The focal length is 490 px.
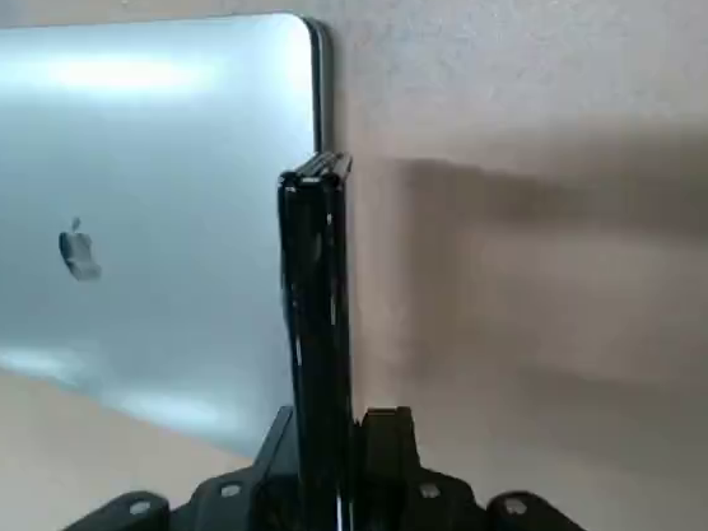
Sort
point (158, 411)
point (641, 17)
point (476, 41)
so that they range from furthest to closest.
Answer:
point (158, 411) → point (476, 41) → point (641, 17)

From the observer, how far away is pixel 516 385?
0.625 ft

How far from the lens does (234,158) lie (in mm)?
206

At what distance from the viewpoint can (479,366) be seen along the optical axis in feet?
0.641

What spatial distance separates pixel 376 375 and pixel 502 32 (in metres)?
0.144

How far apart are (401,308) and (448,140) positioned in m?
0.070

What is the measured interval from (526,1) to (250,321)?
168 millimetres

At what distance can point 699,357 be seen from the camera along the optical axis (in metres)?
0.158

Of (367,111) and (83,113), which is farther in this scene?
(83,113)

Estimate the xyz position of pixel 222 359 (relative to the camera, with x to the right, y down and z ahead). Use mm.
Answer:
(-65, 47, 247)

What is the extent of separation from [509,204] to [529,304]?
3.8cm

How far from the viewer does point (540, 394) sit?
0.187m

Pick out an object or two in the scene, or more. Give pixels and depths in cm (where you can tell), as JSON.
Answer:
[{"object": "dark model phone", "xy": [313, 287]}, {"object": "closed silver laptop", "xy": [145, 224], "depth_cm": 24.2}]

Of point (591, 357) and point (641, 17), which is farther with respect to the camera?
point (591, 357)

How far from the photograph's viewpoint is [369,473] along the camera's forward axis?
11.3 centimetres

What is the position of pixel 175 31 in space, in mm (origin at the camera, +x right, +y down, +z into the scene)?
(-71, -93, 201)

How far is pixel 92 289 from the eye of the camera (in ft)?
0.909

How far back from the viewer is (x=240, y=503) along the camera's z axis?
96 mm
